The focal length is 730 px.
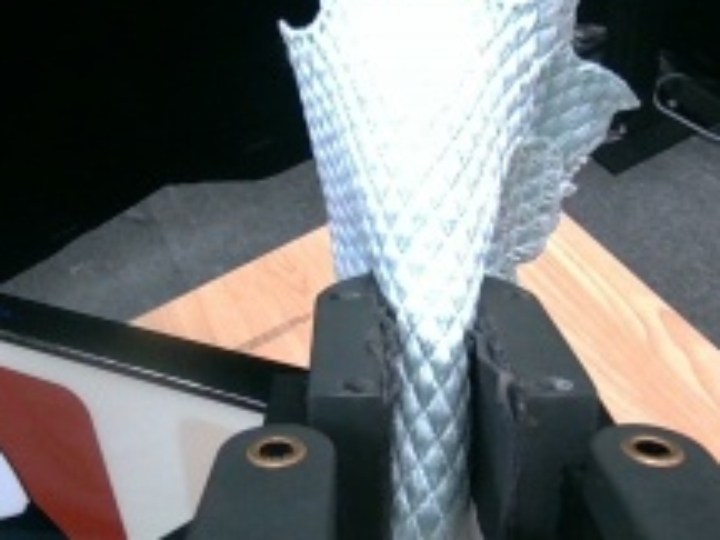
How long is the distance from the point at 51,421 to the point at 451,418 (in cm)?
11.1

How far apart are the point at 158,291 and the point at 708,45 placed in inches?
45.29

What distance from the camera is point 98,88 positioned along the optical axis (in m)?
1.160

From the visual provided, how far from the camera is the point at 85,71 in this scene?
3.711ft

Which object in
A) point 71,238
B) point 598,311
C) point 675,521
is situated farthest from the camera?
point 71,238

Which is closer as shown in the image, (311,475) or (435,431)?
(311,475)

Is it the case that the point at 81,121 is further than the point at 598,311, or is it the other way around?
the point at 81,121

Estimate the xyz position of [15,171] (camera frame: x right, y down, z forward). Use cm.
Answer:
(-56.3, -16.0, 118.9)

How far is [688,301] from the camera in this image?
123.3 cm

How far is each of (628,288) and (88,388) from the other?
1.360ft

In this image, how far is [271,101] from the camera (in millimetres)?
1309

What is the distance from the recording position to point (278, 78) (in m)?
1.286

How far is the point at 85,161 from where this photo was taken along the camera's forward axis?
1.231 meters

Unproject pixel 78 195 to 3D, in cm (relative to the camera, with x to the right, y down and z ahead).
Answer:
(-49.0, -13.0, 126.7)

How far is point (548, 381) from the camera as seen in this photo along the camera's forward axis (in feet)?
0.253

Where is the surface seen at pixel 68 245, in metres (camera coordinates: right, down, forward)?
(-0.582, -0.049, 1.451)

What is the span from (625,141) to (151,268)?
3.209ft

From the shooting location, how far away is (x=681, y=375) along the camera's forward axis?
440mm

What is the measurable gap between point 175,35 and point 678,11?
3.113ft

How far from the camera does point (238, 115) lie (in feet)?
4.271

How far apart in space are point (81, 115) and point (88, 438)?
44.15 inches

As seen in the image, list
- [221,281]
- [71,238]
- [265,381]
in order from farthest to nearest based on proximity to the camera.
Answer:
1. [71,238]
2. [221,281]
3. [265,381]

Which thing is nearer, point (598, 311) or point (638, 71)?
point (598, 311)
